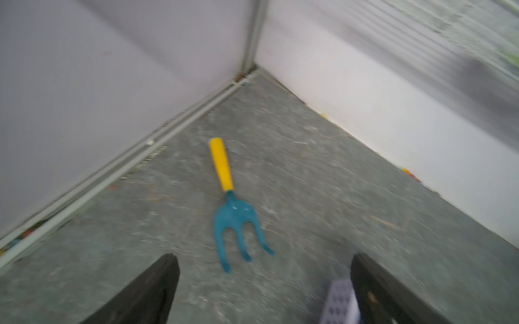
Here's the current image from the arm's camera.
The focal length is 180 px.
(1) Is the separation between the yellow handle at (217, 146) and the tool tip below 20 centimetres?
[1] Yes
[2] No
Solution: 2
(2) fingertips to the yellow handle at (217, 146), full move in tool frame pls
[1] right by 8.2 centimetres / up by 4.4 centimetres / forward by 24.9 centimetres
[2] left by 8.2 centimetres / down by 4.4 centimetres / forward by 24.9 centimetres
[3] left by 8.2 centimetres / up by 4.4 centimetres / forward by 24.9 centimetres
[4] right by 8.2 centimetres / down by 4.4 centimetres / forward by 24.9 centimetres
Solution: 2
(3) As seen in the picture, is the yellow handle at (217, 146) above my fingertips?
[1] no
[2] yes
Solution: 2
